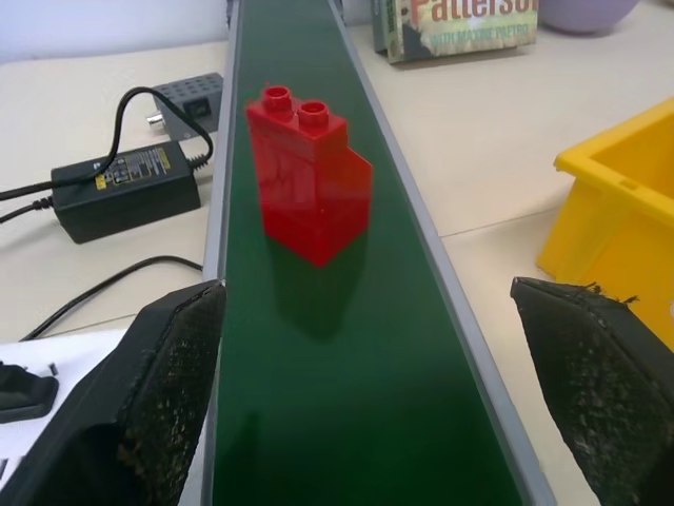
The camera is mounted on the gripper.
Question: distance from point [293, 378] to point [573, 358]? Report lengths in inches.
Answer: 3.3 inches

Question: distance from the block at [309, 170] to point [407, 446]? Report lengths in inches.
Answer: 3.6 inches

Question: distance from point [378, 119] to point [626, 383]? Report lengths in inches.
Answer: 8.2 inches

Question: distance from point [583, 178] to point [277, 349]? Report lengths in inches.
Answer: 6.4 inches

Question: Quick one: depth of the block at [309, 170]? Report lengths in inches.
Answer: 5.6 inches

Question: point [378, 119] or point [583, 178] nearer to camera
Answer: Point [583, 178]

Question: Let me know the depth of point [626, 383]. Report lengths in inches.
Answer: 2.5 inches

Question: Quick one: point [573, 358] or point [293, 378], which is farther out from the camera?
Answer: Point [293, 378]

